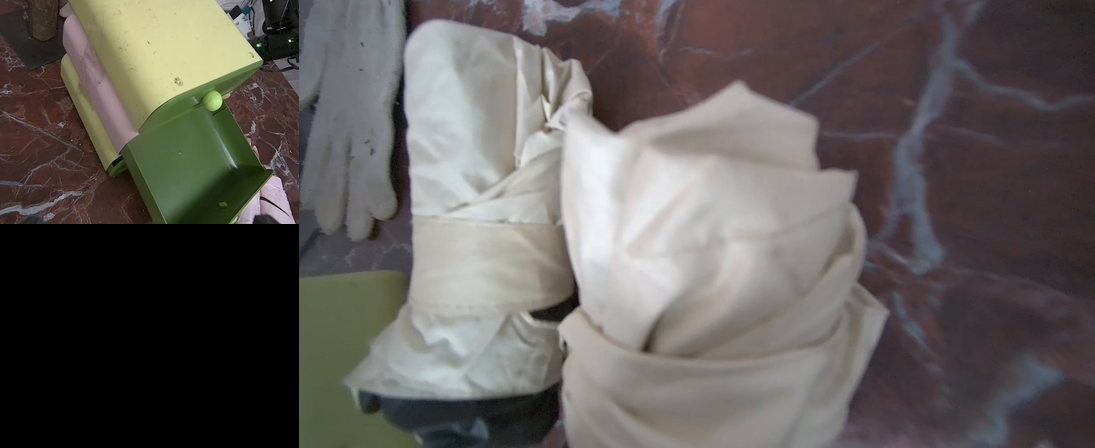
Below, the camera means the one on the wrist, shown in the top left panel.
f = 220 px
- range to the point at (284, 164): 53.5 centimetres.
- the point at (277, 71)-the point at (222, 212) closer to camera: The point at (222, 212).
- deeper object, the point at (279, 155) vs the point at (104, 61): The point at (279, 155).
